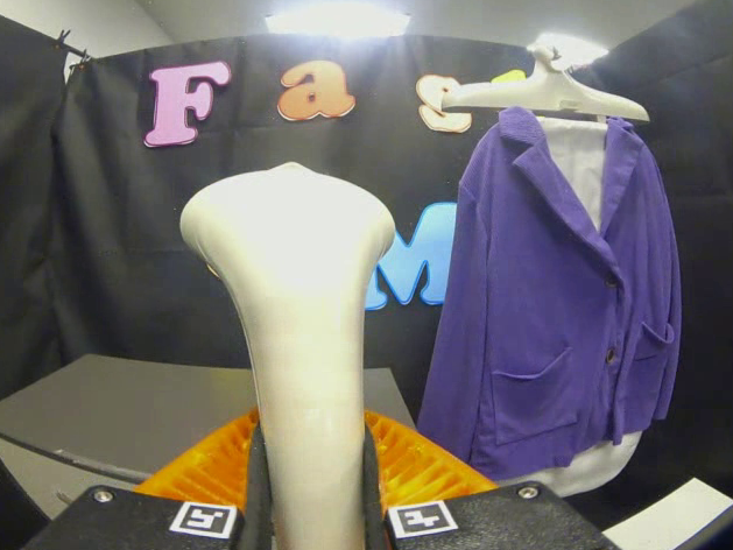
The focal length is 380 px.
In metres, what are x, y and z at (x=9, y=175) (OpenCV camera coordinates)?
(-0.898, -0.275, 0.620)

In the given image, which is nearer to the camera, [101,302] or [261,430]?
[261,430]

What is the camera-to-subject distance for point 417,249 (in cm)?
101.3

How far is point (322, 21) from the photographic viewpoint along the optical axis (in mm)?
2373

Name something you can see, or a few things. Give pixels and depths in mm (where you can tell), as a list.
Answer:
- white hanger [547, 94]
- small white sheet [682, 517]
- white shirt [583, 162]: 472 mm
- cream-white garment steamer [303, 324]: 122 mm
- purple jacket [559, 302]: 460 mm
- grey table [118, 413]: 365 mm

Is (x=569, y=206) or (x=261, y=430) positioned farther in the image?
(x=569, y=206)

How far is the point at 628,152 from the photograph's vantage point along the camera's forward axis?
442mm

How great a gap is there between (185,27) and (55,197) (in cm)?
223.8

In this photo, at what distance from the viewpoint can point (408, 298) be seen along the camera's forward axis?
3.312ft

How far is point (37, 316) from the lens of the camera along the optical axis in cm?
72.1

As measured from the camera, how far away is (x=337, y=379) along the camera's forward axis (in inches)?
4.71

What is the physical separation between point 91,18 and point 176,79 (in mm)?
951

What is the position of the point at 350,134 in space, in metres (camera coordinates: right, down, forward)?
(-0.037, -0.454, 1.013)

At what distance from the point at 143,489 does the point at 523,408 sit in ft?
1.618

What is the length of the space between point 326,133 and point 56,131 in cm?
83.1

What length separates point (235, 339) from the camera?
93.4 cm

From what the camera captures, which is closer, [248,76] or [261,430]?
[261,430]

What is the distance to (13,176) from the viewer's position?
0.634 meters
